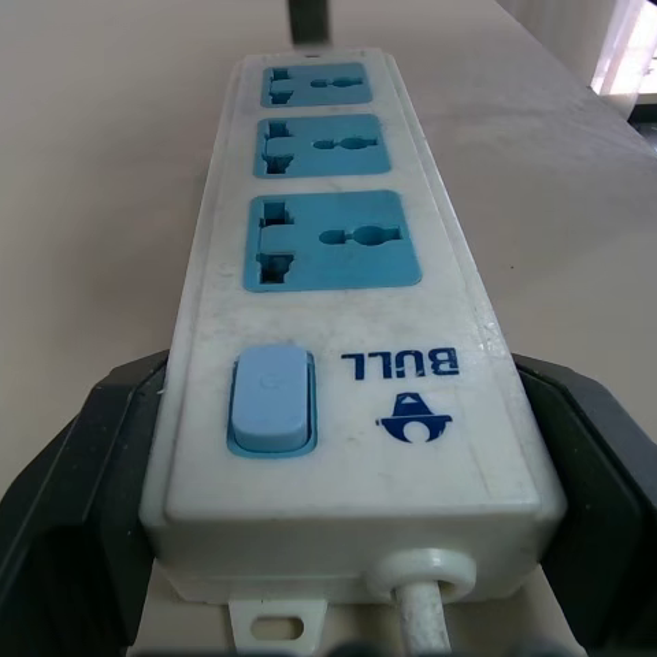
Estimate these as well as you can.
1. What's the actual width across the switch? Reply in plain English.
To grasp the switch, the gripper must open about 12 mm.
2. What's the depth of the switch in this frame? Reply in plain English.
The camera sees the switch at a depth of 76 mm.
